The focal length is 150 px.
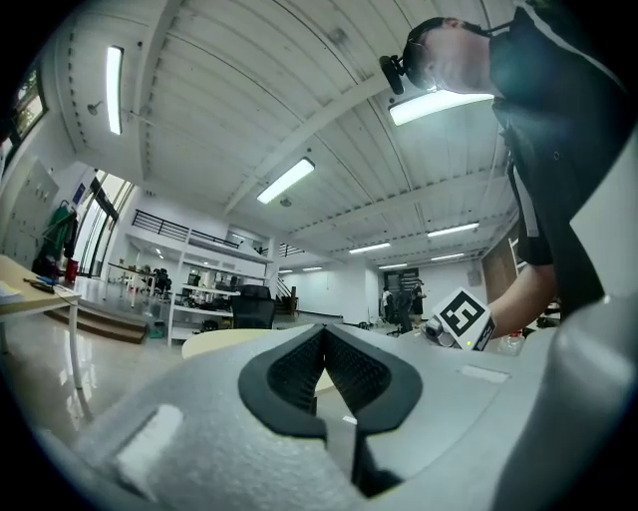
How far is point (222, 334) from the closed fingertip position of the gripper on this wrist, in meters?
1.103

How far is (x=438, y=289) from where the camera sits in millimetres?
4885

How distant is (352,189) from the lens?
8.050ft

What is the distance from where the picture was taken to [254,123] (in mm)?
1344

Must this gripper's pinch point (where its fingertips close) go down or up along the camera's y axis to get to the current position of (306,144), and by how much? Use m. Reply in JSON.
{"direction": "up", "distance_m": 1.397}

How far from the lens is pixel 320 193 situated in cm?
261.0

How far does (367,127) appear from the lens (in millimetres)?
1375

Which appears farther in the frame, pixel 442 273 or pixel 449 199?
pixel 442 273

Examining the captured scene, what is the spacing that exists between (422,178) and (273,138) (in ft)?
7.435

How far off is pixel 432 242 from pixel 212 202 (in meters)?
6.182

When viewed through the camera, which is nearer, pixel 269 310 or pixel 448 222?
pixel 269 310

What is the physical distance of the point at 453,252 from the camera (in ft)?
14.061

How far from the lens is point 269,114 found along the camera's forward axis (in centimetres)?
125.7

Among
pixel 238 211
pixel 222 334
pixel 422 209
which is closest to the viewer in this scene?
pixel 222 334

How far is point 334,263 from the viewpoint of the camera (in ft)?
18.808

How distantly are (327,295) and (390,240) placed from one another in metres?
3.059

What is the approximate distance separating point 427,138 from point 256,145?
2.163m

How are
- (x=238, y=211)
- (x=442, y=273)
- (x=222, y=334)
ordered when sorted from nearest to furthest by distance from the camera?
(x=222, y=334) → (x=238, y=211) → (x=442, y=273)

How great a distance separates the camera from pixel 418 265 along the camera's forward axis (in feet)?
17.731

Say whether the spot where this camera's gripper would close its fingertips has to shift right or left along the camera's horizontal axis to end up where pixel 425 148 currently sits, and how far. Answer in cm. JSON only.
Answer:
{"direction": "right", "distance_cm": 136.7}

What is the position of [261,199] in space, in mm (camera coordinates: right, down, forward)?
(-913, -814, 2216)

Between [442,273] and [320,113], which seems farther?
[442,273]

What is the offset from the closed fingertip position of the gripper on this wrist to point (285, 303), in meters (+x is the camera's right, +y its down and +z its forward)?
(-1.432, 2.189, 5.905)

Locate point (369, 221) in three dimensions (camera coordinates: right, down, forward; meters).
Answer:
(1.176, -0.698, 3.407)

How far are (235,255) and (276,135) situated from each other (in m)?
2.415

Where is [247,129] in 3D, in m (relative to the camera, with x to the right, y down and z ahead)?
(-0.862, -1.459, 1.408)

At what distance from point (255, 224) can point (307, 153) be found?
2.344 meters
